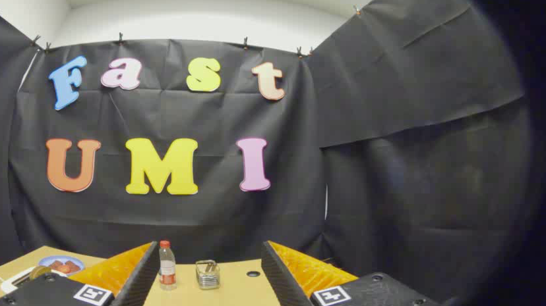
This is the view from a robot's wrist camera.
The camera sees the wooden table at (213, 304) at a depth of 0.484 metres.
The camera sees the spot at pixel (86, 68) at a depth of 0.784 metres.
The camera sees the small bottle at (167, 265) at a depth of 0.522 metres.
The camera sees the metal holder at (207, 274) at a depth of 0.586 metres.
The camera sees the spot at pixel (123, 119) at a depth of 0.867 metres.
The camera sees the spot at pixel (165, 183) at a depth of 0.914 metres.
